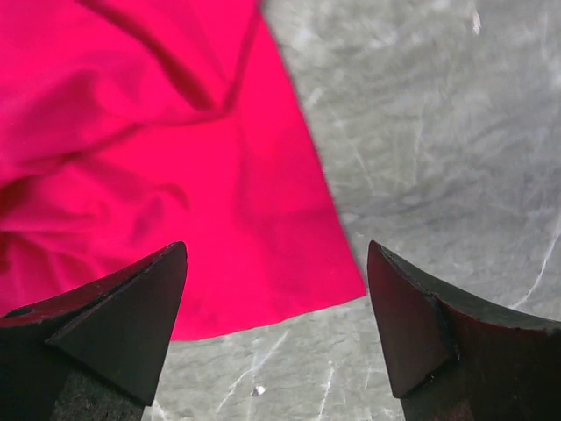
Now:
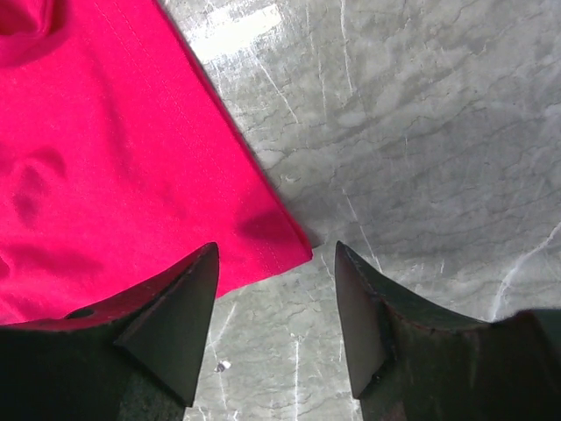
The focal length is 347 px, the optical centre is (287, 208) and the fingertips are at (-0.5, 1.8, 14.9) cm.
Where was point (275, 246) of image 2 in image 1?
[336, 280]
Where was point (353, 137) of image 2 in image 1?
[410, 212]
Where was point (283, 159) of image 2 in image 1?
[358, 220]
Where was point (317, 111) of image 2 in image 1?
[390, 192]
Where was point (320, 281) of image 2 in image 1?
[364, 316]
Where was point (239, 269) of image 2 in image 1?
[301, 299]
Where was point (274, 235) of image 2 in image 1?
[339, 273]
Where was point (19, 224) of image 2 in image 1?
[127, 241]
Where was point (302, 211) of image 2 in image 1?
[364, 259]
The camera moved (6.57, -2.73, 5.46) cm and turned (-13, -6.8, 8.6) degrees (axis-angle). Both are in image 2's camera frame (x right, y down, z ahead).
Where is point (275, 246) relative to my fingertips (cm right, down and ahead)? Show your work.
Same point in image 1: (336, 280)
Lens distortion: small
With the camera's turn undone = (336, 280) rotated by (13, 6.8, -8.6) degrees = (382, 190)
Parallax in x = 382 − 275 = 107 px
Pixels from centre = 382 − 287 = 95 px
Depth = (focal length × move right − pixels from centre × move ahead) / parallax = (347 × 6.57 − 95 × 5.46) / 107 = (2279.79 − 518.7) / 107 = 1761.09 / 107 = 16.5 cm
Right of the camera = (x − centre x) × depth / focal length = (275 − 287) × 16.5 / 347 = -0.6 cm
Down from the camera = (y − centre y) × depth / focal length = (246 − 208) × 16.5 / 347 = 1.8 cm
From the fingertips = (right, down, depth) − fingertips = (-0.6, 1.8, 16.5) − (-0.5, 1.8, 14.9) = (-0.1, 0.0, 1.6) cm
If I closed now, would that point be between the fingertips? maybe
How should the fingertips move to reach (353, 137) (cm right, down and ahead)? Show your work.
Same point in image 1: (410, 212)
Lens distortion: small
With the camera's turn undone = (410, 212) rotated by (13, 6.8, -8.6) degrees = (456, 107)
Parallax in x = 456 − 353 = 103 px
Pixels from centre = 456 − 287 = 169 px
Depth = (focal length × move right − pixels from centre × move ahead) / parallax = (347 × 6.57 − 169 × 5.46) / 103 = (2279.79 − 922.74) / 103 = 1357.05 / 103 = 13.2 cm
Right of the camera = (x − centre x) × depth / focal length = (353 − 287) × 13.2 / 347 = 2.5 cm
Down from the camera = (y − centre y) × depth / focal length = (137 − 208) × 13.2 / 347 = -2.7 cm
From the fingertips = (right, down, depth) − fingertips = (2.5, -2.7, 13.2) − (-0.5, 1.8, 14.9) = (3.0, -4.5, -1.7) cm
If I closed now, would that point be between the fingertips? no
